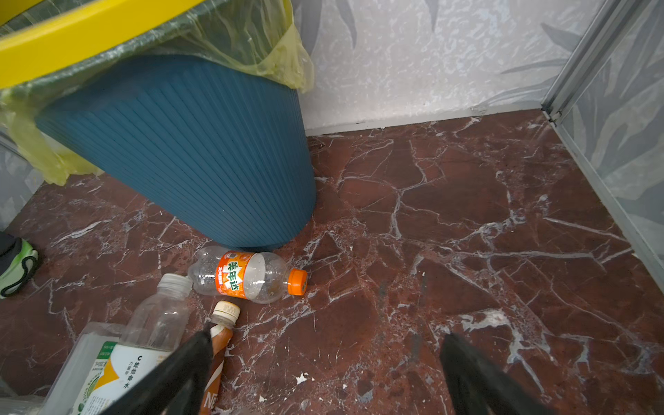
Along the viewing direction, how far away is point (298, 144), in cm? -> 27.9
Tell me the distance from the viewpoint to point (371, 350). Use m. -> 0.279
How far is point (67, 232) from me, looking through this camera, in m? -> 0.474
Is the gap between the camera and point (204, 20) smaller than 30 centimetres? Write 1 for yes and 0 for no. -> 1
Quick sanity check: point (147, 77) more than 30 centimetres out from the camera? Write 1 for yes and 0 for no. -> 0
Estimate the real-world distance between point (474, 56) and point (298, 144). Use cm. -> 35.7
